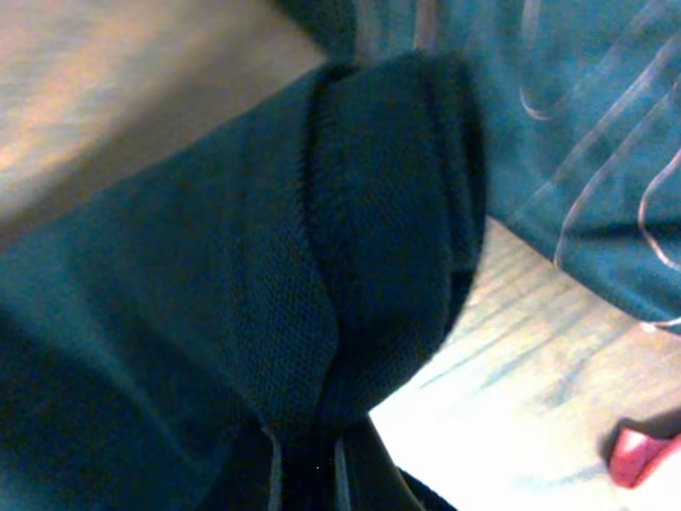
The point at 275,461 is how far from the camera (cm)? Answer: 6.9 cm.
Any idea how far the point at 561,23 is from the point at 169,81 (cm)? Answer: 13.9 cm.
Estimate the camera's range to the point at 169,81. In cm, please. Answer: 18.1 cm.
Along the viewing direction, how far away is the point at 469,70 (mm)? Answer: 169 mm.
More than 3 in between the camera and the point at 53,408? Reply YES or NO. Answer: YES.
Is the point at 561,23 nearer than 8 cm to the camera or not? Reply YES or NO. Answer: NO.
